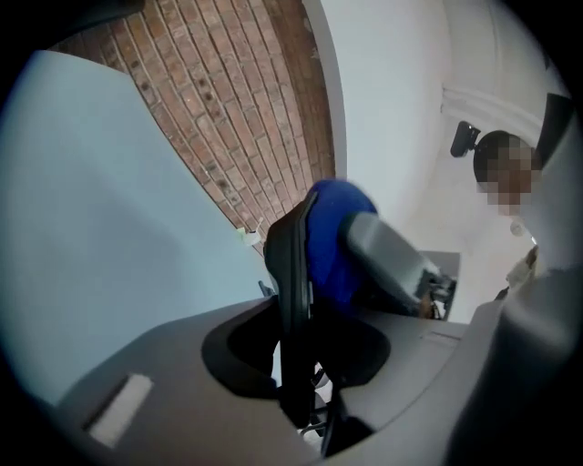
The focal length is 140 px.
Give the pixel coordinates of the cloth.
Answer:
[330, 247]

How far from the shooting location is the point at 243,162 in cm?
54.9

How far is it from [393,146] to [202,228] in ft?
3.65

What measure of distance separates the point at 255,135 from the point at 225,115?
14.4 centimetres

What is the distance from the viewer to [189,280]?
0.24 meters

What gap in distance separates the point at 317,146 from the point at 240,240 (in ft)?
2.14

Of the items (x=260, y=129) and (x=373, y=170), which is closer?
(x=260, y=129)

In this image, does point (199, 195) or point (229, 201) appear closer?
point (199, 195)

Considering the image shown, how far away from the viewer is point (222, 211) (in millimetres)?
654

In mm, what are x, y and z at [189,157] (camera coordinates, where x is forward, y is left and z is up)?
(430, 399, 289)

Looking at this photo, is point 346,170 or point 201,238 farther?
point 346,170

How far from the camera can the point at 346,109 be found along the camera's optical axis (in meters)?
0.44

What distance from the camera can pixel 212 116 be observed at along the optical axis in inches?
14.81

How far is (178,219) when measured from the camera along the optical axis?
0.29m

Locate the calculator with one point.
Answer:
(293,301)

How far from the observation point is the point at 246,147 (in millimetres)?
514

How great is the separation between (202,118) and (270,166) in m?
0.35

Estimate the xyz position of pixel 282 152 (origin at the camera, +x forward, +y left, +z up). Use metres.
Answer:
(0.598, 0.037, 0.374)

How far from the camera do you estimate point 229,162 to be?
0.52 meters
